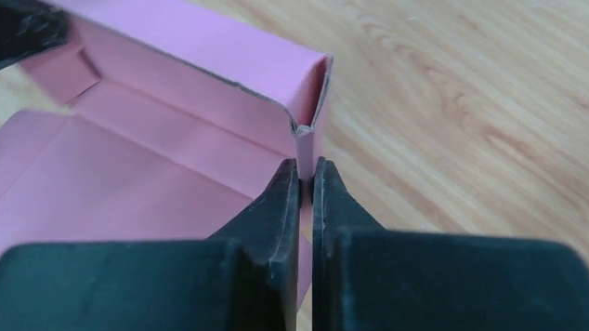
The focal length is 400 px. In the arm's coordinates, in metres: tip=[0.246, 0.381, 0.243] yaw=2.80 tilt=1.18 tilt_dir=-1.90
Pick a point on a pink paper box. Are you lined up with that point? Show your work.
Pink paper box: at (194, 93)
Spot straight below the gripper: (313, 217)
Offset right in the image ≈ -0.042 m
Offset up in the image ≈ 0.037 m
Image right, in the arm's axes = (cos(yaw), sin(yaw)) = (cos(2.80), sin(2.80)) = (-0.942, 0.335)
Image up, in the arm's axes = (-sin(yaw), cos(yaw)) = (-0.335, -0.942)
Move = offset right * image right + offset up * image up = -0.042 * (-0.942, 0.335) + 0.037 * (-0.335, -0.942) = (0.027, -0.049) m
Goal = tip + move = (0.246, 0.381) + (0.027, -0.049) = (0.273, 0.332) m
Length of the move = sqrt(0.027^2 + (-0.049)^2) = 0.056 m
Lined up (within 0.02 m)? 0.056 >= 0.02, so no
